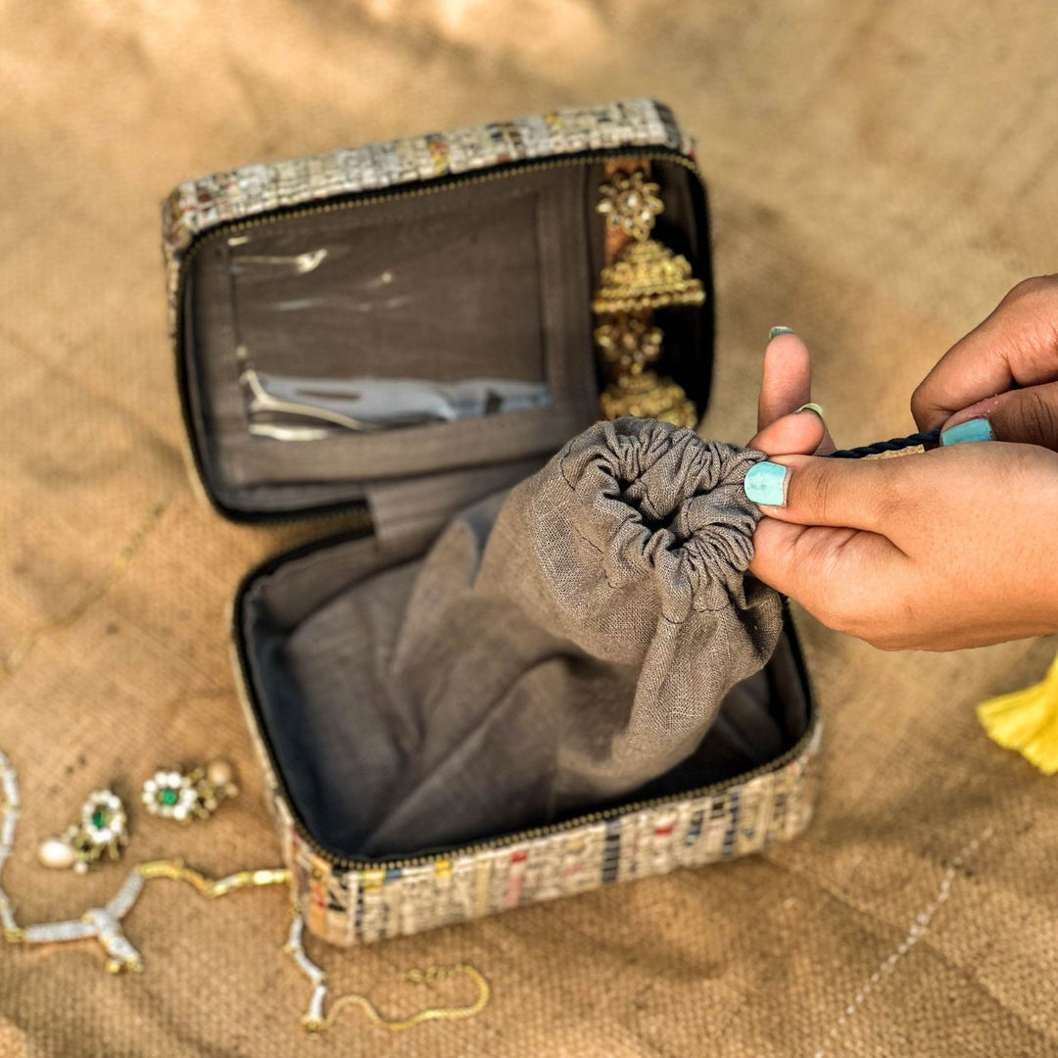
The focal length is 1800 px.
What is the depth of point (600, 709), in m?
0.550
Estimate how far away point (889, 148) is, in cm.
72.0
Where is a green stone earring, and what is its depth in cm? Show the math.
Position in the image: (189, 792)
Edges: (143, 802), (234, 781)
Span in the image = sqrt((234 - 143)^2 + (802 - 781)^2) = 93 px
Physical span: about 3.1 cm
Distance = focal length * physical span / span in the image = 1800 * 3.1 / 93 = 60.0 cm
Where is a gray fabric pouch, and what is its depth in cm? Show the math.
Position in the image: (551, 639)
Edges: (343, 834), (762, 457)
Span in the image = sqrt((762 - 343)^2 + (834 - 457)^2) = 564 px
Physical span: about 17.0 cm
Distance = focal length * physical span / span in the image = 1800 * 17.0 / 564 = 54.3 cm
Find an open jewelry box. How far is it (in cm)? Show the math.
Position in the image: (411, 431)
Edges: (380, 145), (506, 907)
Span in the image = sqrt((506 - 380)^2 + (907 - 145)^2) = 772 px
Physical span: about 25.6 cm
Distance = focal length * physical span / span in the image = 1800 * 25.6 / 772 = 59.7 cm
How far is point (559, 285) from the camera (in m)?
0.610
